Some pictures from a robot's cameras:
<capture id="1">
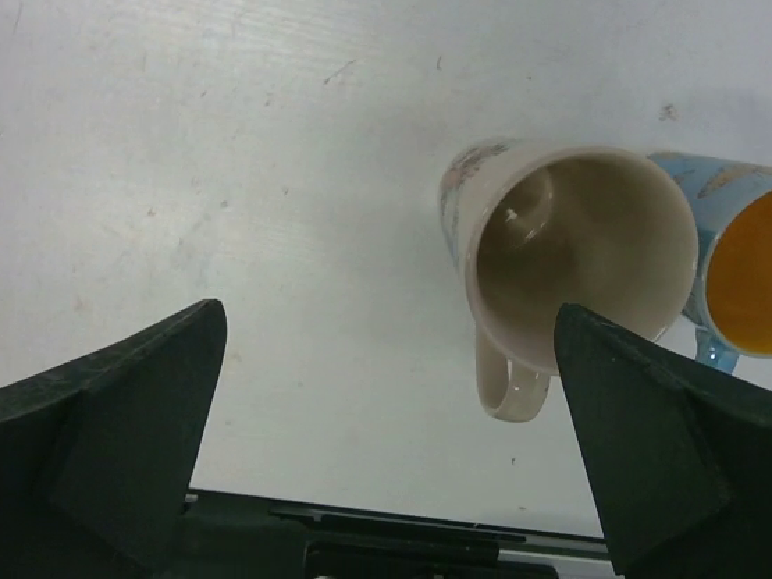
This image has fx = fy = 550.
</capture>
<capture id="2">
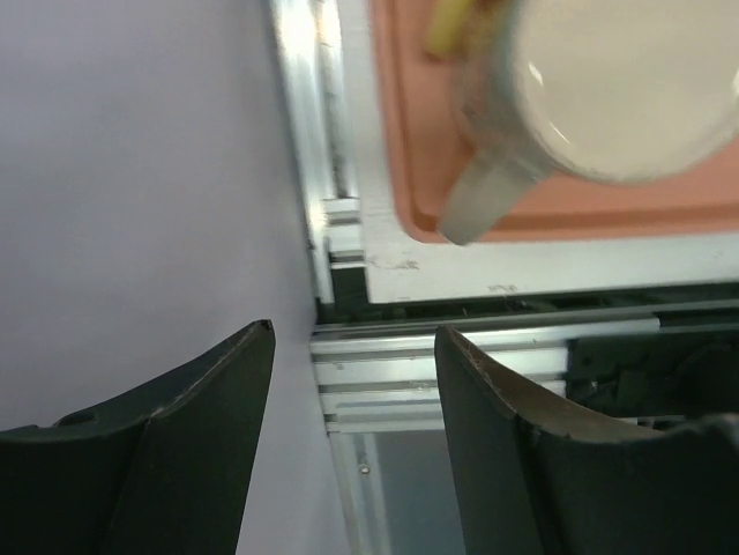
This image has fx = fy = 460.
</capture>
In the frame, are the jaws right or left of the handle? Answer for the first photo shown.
left
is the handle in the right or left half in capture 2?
right
